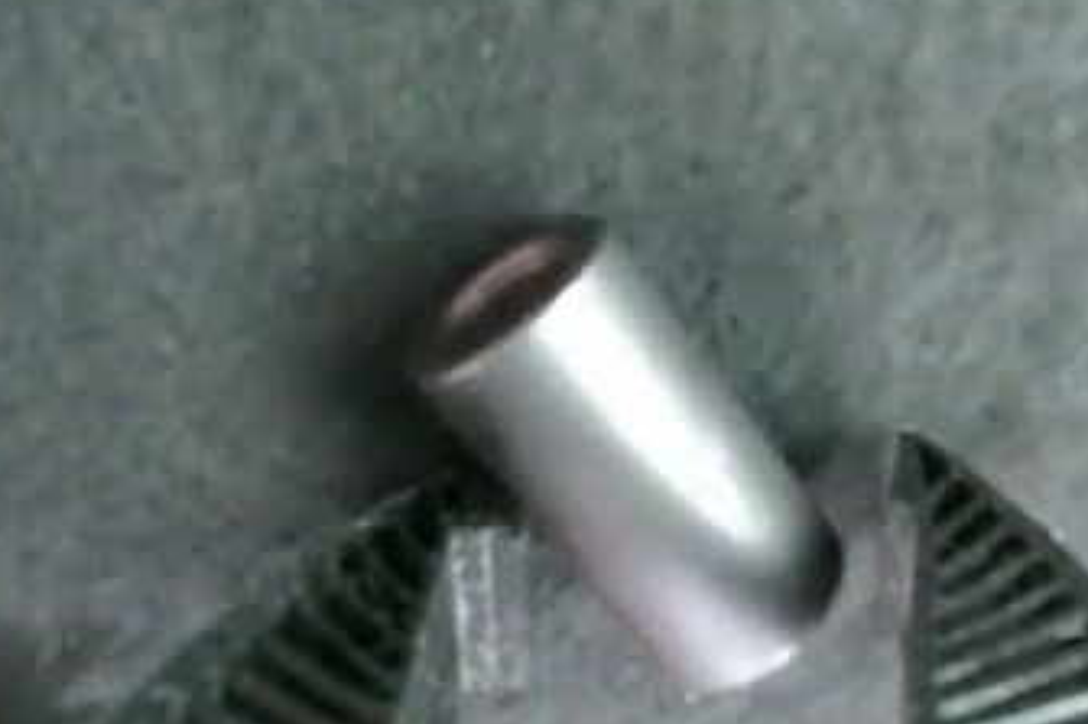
Measure the sleeve for me, longest side. Answer: I make the sleeve about 0.041 m.
would the sleeve be more than 0.008 m across Answer: Yes.
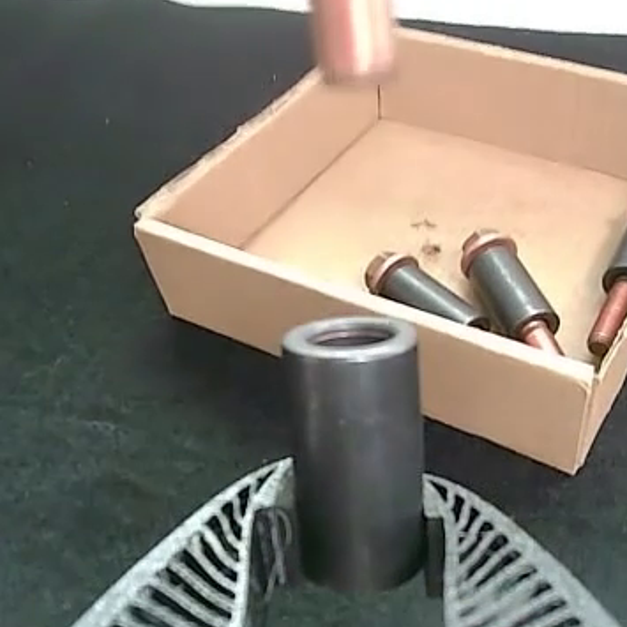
Measure the dark sleeve for me, longest side. Answer: I make the dark sleeve about 0.042 m.
